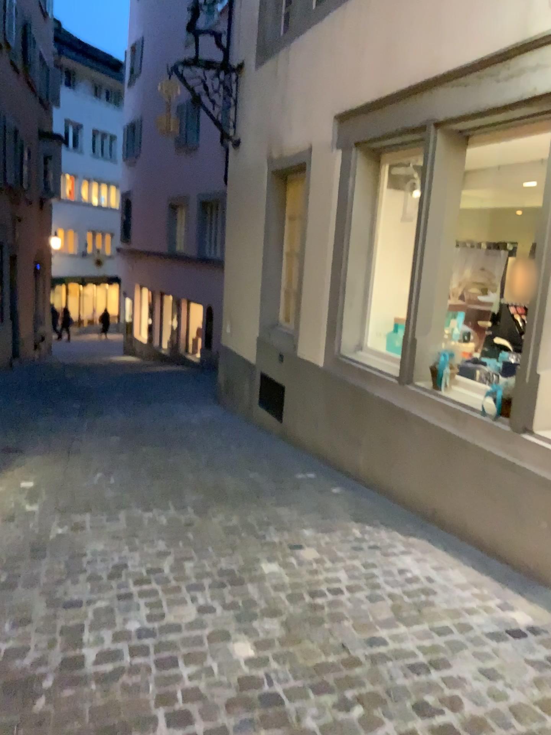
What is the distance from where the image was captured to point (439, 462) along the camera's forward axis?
3.75 meters

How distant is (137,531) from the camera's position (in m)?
3.53

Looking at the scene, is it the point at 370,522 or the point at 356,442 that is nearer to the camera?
the point at 370,522

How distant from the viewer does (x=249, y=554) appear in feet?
10.6

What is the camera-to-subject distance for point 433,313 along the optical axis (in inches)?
159

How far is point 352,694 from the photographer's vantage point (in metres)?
2.06

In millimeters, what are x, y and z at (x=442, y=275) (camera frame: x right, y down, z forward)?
(1095, -547, 4008)

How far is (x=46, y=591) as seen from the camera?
2768 millimetres

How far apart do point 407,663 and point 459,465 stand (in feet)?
4.99

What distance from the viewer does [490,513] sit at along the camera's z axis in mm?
3291

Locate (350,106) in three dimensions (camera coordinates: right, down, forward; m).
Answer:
(0.60, -2.02, 4.89)

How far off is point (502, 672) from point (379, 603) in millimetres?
629

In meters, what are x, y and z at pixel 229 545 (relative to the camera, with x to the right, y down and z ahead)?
(-0.25, 1.02, 3.36)

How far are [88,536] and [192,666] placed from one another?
1442 mm

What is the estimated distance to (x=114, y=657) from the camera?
2248 mm

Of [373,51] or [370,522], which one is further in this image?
[373,51]

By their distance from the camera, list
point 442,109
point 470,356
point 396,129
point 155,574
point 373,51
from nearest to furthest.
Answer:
point 155,574, point 442,109, point 470,356, point 396,129, point 373,51

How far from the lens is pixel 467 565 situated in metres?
3.16

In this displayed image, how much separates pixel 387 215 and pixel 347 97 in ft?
3.84

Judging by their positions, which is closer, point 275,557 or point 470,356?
point 275,557

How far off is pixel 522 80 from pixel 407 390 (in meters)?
1.97

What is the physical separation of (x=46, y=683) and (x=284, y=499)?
2.28 meters

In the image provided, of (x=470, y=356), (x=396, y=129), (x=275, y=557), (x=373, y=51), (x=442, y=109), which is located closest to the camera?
(x=275, y=557)
